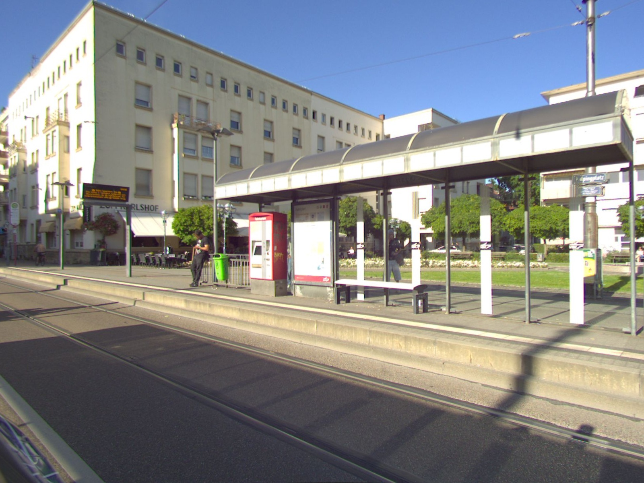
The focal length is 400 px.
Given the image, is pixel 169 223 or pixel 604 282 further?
pixel 169 223

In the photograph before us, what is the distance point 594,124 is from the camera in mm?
4261

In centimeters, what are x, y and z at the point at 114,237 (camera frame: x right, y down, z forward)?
(-1535, -31, 3036)

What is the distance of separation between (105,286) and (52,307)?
6.16 ft

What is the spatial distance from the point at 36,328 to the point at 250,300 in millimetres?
3847

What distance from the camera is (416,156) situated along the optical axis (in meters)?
5.80

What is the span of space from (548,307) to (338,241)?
4.43 metres

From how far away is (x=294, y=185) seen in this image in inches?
296

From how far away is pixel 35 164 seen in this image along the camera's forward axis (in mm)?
40377

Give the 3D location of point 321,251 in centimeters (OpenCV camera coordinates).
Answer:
(-1, 21, 881)

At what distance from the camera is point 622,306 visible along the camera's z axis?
26.3 feet

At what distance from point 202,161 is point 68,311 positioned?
26.9 metres

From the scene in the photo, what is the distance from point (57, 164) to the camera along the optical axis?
107 feet

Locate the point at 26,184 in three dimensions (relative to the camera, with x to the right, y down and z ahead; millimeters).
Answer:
(-30427, -5648, 42527)

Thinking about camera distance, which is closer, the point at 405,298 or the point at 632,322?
the point at 632,322

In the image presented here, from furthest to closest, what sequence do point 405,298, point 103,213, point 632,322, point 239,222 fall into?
point 239,222 > point 103,213 > point 405,298 > point 632,322

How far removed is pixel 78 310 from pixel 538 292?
39.6ft

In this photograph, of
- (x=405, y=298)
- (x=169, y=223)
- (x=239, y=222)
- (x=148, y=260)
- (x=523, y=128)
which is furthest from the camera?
(x=239, y=222)

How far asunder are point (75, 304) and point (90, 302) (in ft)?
1.14

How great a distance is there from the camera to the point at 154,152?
107 feet

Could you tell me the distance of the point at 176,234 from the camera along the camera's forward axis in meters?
28.6

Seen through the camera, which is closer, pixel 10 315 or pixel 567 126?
pixel 567 126

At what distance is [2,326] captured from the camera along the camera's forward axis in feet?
25.6
